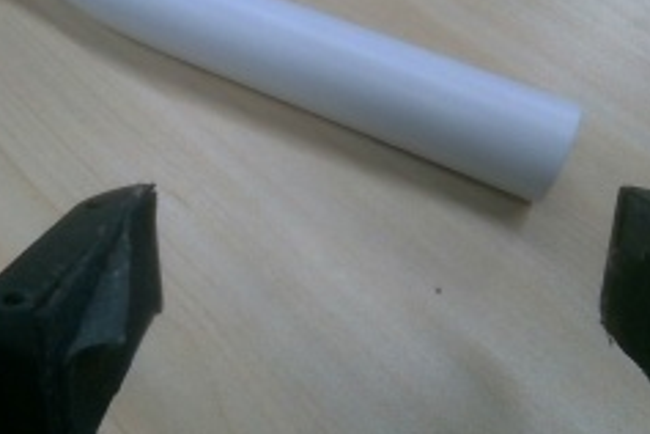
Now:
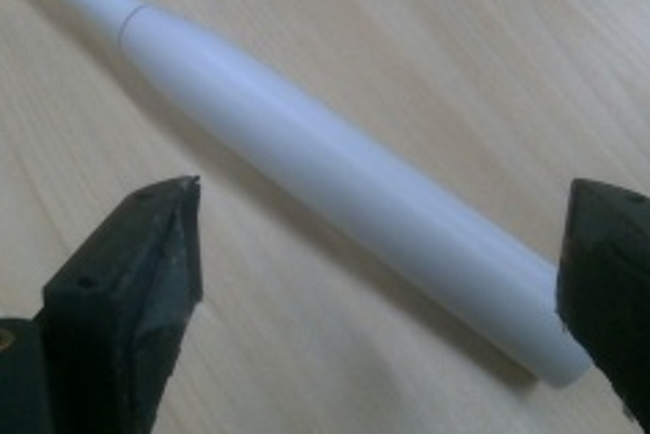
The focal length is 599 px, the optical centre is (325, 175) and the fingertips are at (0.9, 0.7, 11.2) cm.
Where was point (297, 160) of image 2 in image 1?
[234, 38]
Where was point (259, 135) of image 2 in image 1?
[192, 25]
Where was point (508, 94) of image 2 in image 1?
out of view
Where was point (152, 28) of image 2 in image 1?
out of view
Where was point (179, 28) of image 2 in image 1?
out of view
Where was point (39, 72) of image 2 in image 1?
out of view
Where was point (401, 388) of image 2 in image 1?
[387, 240]
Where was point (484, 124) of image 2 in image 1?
[427, 0]
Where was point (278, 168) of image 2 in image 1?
[218, 53]
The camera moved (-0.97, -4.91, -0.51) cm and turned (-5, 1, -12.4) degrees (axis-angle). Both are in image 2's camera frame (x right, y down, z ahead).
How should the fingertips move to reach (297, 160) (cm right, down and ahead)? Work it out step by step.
In image 1: (234, 38)
Lens distortion: small
With the camera's turn undone = (234, 38) rotated by (5, -1, 12.4) degrees = (259, -36)
Disparity in y = -36 - 160 = -196 px
Pixels from centre = -36 - 175 = -211 px
Depth = (focal length * move down - pixels from centre * move ahead) / disparity = (599 * (-4.91) - (-211) * (-0.51)) / (-196) = (-2941.09 - 107.61) / (-196) = -3048.7 / (-196) = 15.6 cm
Right of the camera = (x - centre x) * depth / focal length = (297 - 325) * 15.6 / 599 = -0.7 cm
Down from the camera = (y - centre y) * depth / focal length = (160 - 175) * 15.6 / 599 = -0.4 cm
Offset = (right, down, depth) - fingertips = (-0.7, -0.4, 15.6) - (0.9, 0.7, 11.2) = (-1.6, -1.1, 4.4) cm
Between the fingers? no
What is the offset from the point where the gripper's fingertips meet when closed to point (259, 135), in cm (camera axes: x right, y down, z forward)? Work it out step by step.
In image 1: (192, 25)
Lens distortion: small
With the camera's turn undone = (192, 25) rotated by (5, -1, 12.4) degrees = (219, -60)
Disparity in y = -60 - 135 = -195 px
Pixels from centre = -60 - 175 = -235 px
Depth = (focal length * move down - pixels from centre * move ahead) / disparity = (599 * (-4.91) - (-235) * (-0.51)) / (-195) = (-2941.09 - 119.85) / (-195) = -3060.94 / (-195) = 15.7 cm
Right of the camera = (x - centre x) * depth / focal length = (259 - 325) * 15.7 / 599 = -1.7 cm
Down from the camera = (y - centre y) * depth / focal length = (135 - 175) * 15.7 / 599 = -1.0 cm
Offset = (right, down, depth) - fingertips = (-1.7, -1.0, 15.7) - (0.9, 0.7, 11.2) = (-2.6, -1.7, 4.5) cm
Between the fingers? no
